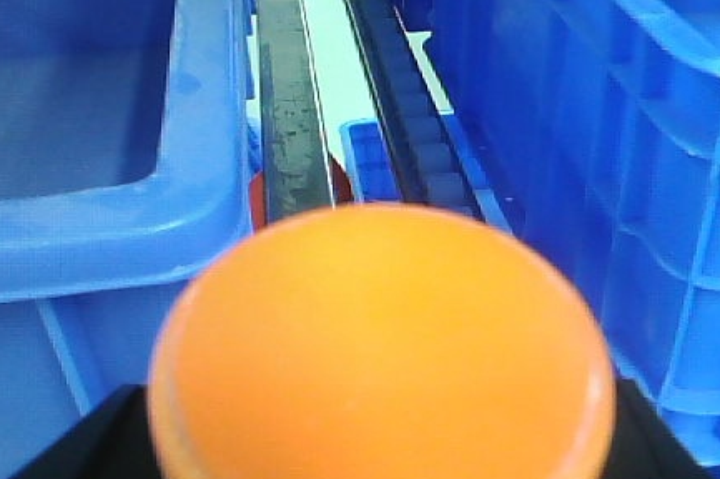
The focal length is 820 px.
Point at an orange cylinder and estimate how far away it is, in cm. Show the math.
Position in the image: (383, 371)
Opposite edges: (148, 419), (614, 419)
Size in pixels = 614 − 148 = 466 px
Real size ≈ 4.5 cm
Distance = focal length × real size ÷ size in pixels = 820 × 4.5 ÷ 466 = 7.9 cm
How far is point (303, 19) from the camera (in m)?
0.593
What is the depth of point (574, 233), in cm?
33.8
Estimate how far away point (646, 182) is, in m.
0.271
